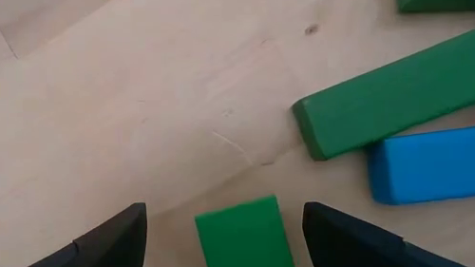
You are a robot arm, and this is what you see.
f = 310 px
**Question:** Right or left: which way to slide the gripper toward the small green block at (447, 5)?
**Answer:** right

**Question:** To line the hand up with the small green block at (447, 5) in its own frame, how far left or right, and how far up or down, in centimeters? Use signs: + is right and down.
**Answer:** (8.6, -7.3)

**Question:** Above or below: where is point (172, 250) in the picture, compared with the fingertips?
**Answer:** Below

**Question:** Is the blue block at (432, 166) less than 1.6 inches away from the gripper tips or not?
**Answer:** No

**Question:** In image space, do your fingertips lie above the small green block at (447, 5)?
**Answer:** No

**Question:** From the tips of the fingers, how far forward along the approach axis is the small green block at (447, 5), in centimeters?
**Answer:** 3.3

